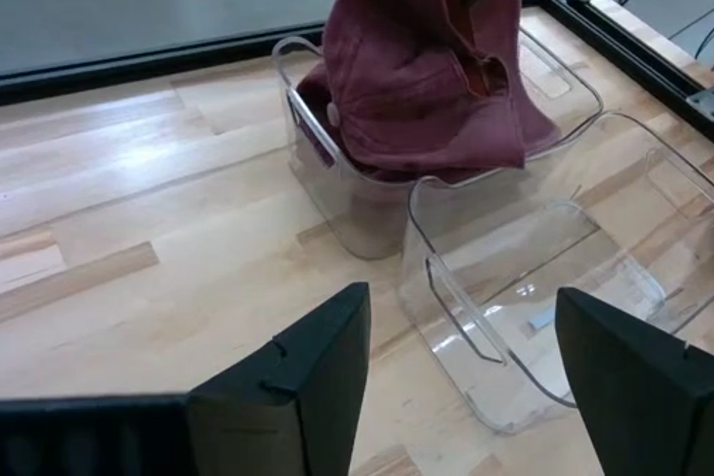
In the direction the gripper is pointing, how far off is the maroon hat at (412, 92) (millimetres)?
264

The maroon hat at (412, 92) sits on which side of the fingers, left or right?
left

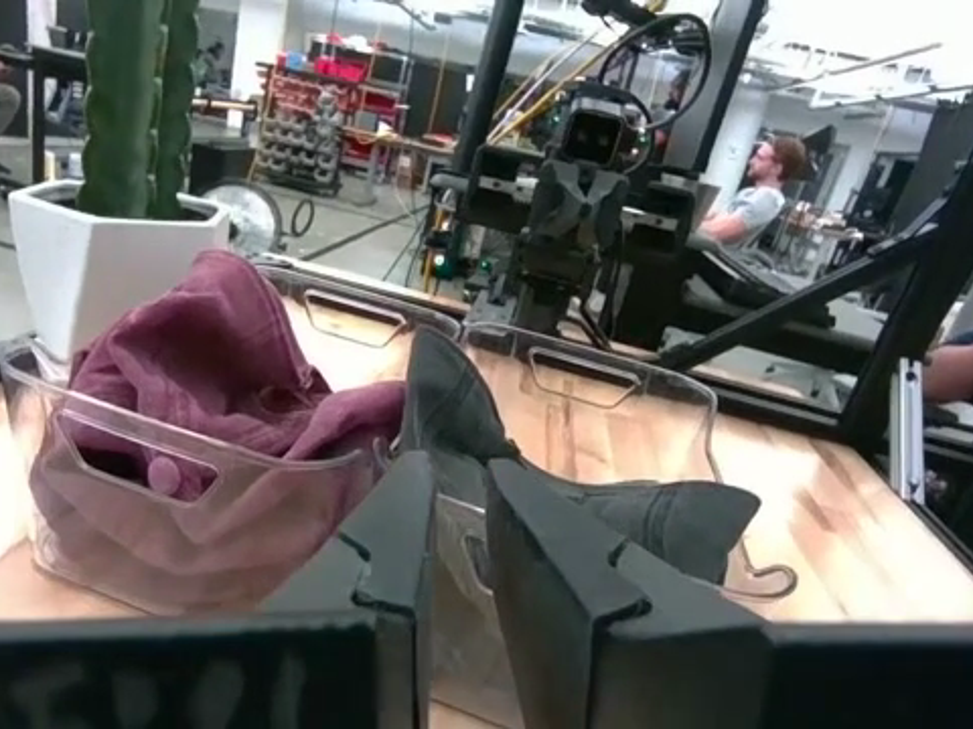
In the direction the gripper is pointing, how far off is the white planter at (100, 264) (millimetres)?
329

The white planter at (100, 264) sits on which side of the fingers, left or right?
left

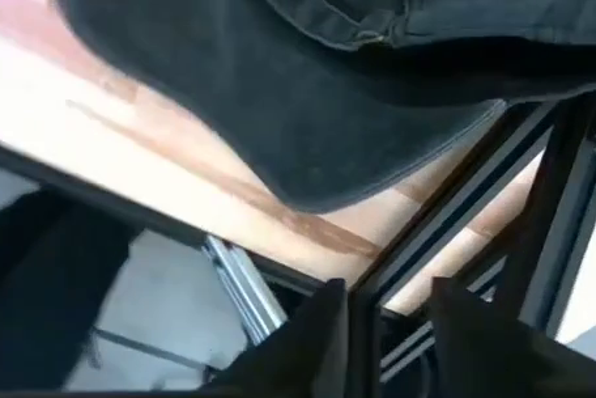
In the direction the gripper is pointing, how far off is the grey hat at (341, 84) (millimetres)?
105

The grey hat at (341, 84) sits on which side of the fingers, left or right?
left

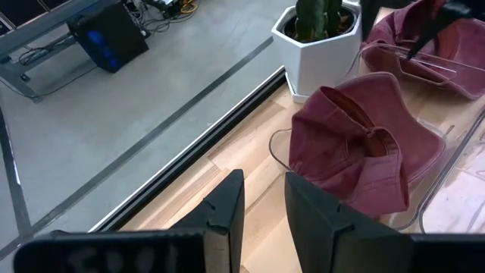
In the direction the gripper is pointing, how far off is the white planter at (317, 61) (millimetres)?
296

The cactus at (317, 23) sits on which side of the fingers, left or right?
right

